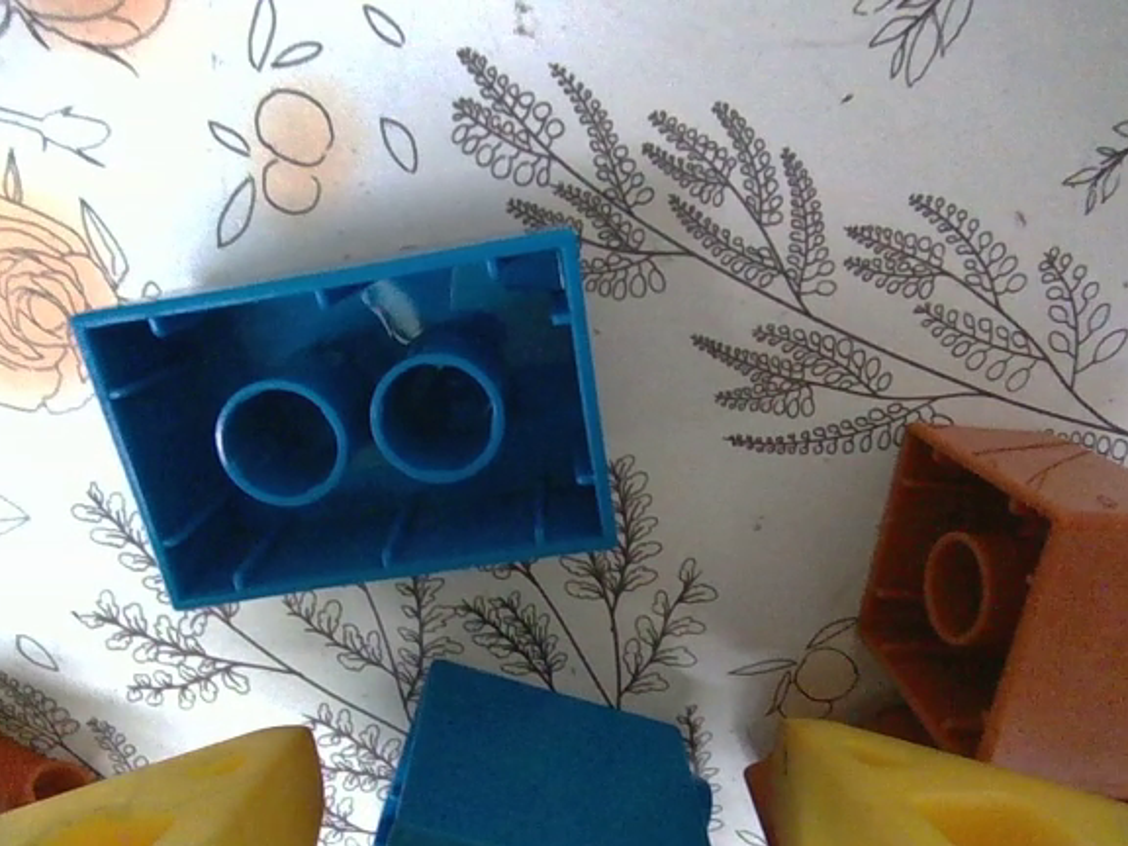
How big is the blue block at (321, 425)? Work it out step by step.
Physical size ≈ 4.7 cm
Edge pixels: (120, 454), (593, 387)
Size in pixels = √((593 − 120)² + (454 − 387)²) = 478 px
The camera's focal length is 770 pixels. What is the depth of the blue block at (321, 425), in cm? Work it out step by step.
Depth = focal length × physical size / size in pixels = 770 × 4.7 / 478 = 7.6 cm
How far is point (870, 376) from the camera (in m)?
0.096
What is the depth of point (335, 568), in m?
0.081
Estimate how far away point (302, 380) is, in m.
0.075
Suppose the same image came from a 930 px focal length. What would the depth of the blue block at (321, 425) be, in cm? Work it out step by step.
Depth = focal length × physical size / size in pixels = 930 × 4.7 / 478 = 9.1 cm
